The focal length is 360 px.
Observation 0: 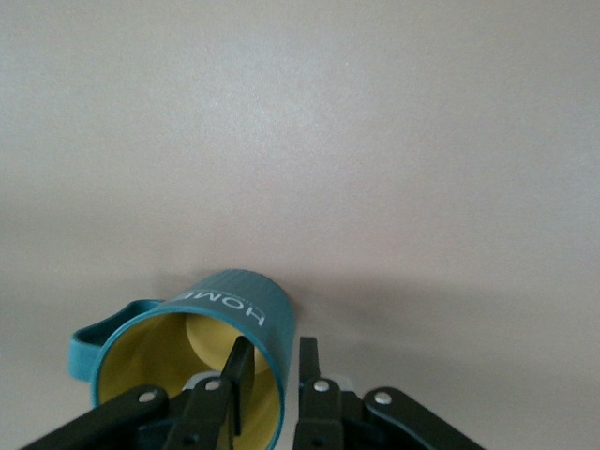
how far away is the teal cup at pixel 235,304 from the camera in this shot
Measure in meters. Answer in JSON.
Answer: {"result_m": 0.168}
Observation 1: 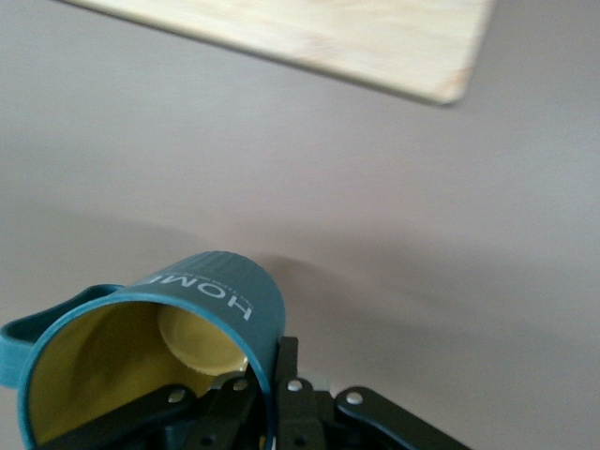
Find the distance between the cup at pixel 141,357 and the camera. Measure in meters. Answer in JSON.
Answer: {"result_m": 0.173}
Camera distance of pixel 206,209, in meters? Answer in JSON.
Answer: {"result_m": 0.273}
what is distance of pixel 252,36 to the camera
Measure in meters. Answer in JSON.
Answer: {"result_m": 0.239}
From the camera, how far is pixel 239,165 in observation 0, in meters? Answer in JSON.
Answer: {"result_m": 0.233}
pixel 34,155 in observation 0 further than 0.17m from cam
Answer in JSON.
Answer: {"result": true}
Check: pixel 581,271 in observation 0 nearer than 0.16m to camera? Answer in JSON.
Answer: {"result": false}
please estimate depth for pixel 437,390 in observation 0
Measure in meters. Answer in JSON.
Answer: {"result_m": 0.236}
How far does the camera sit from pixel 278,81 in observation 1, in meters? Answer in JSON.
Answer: {"result_m": 0.254}
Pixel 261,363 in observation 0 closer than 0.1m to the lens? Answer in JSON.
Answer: {"result": false}
